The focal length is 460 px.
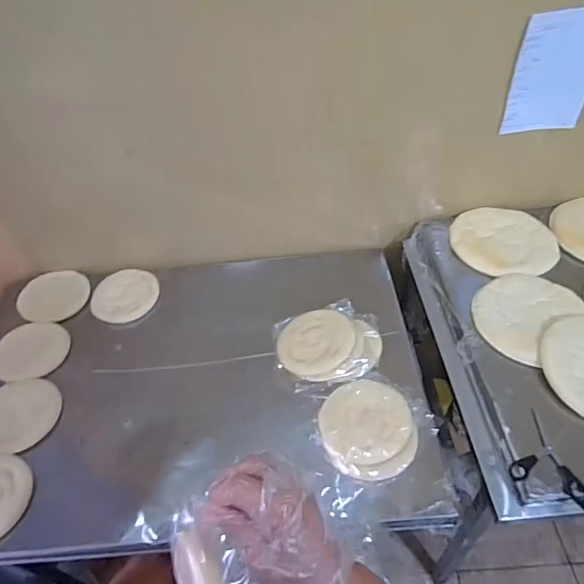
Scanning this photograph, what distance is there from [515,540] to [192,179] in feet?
4.27

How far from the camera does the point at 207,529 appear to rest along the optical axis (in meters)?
0.35

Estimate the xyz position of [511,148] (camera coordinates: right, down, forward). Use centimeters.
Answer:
(44.5, -29.0, 92.3)

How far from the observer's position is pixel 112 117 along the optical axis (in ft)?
2.94

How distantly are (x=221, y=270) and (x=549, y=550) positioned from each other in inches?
46.41

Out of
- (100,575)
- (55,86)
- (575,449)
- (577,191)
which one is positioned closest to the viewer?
(575,449)

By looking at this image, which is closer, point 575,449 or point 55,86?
point 575,449

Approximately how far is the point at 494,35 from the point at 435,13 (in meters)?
0.11

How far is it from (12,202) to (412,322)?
0.96m

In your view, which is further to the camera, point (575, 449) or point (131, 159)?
point (131, 159)

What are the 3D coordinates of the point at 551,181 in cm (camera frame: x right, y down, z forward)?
(55.1, -23.4, 96.8)

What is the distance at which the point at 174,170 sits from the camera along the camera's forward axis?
97.2cm

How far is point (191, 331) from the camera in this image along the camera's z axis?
43.28 inches

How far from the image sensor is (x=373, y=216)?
1.05 meters

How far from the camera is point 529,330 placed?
779 mm

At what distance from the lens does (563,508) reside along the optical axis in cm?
64.5

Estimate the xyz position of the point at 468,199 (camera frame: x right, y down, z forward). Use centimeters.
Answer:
(39.6, -20.8, 102.5)

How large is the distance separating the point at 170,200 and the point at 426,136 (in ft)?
1.82

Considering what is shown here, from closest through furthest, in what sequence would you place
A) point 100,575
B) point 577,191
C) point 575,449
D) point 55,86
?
point 575,449 → point 55,86 → point 577,191 → point 100,575

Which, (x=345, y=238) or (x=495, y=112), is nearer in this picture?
(x=495, y=112)

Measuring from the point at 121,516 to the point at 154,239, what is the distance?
573 mm

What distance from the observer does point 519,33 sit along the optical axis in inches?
30.18

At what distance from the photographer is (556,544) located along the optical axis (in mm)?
1268
